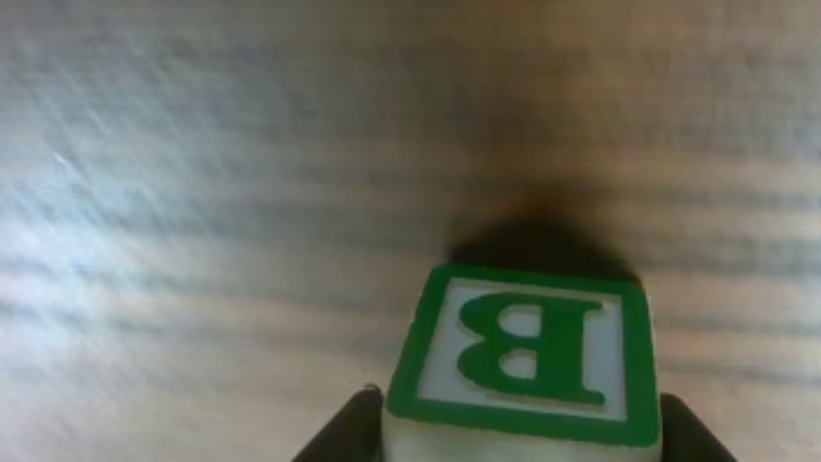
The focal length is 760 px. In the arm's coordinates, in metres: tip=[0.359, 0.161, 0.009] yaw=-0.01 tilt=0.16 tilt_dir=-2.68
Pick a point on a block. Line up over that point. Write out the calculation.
Block: at (523, 400)
Where the gripper would land: (511, 432)
Offset right in the picture: about 0.002 m
Offset up in the picture: about 0.014 m
Picture right, in the arm's axes = (cos(yaw), sin(yaw)) = (cos(-0.01), sin(-0.01)) = (1.000, -0.010)
Picture up, in the arm's axes = (-sin(yaw), cos(yaw)) = (0.010, 1.000)
Move = offset right * picture right + offset up * picture up = 0.002 * (1.000, -0.010) + 0.014 * (0.010, 1.000) = (0.002, 0.014) m
Goal = tip + move = (0.359, 0.161) + (0.002, 0.014) = (0.361, 0.175) m
Distance to move = sqrt(0.002^2 + 0.014^2) = 0.014 m
Already lined up (within 0.02 m)? 0.014 < 0.02, so yes
